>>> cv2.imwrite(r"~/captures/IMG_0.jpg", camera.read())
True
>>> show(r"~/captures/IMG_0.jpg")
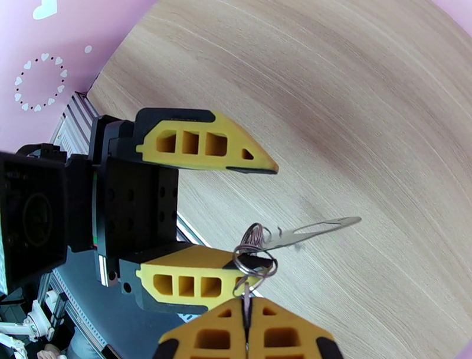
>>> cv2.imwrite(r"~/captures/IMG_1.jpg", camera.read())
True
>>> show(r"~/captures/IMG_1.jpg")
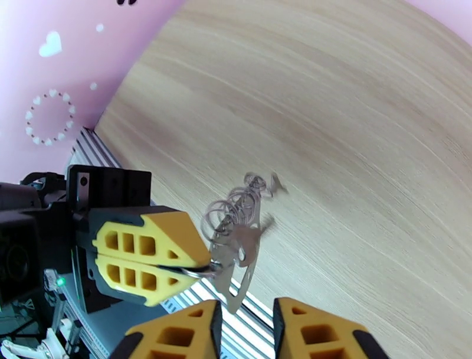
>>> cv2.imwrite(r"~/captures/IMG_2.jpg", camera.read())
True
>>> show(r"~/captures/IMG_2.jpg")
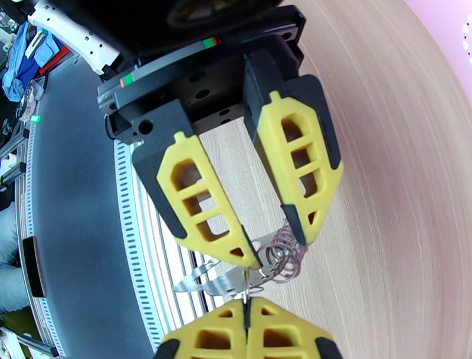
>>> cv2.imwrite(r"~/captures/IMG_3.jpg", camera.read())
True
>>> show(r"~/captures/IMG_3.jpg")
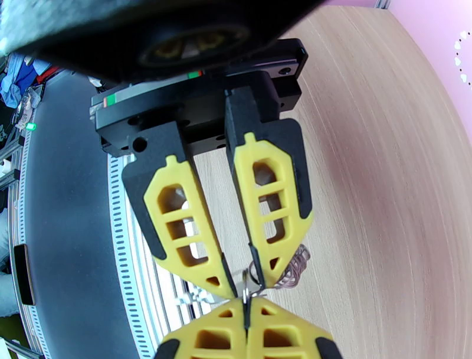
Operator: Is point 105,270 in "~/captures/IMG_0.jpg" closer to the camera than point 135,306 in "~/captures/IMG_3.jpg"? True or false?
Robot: true
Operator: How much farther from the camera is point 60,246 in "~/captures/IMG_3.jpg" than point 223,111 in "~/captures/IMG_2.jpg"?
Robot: 0.276 m
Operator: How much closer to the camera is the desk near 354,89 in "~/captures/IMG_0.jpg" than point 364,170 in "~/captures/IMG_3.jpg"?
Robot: 0.075 m
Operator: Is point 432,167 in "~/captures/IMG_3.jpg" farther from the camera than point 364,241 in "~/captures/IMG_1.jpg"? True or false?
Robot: true
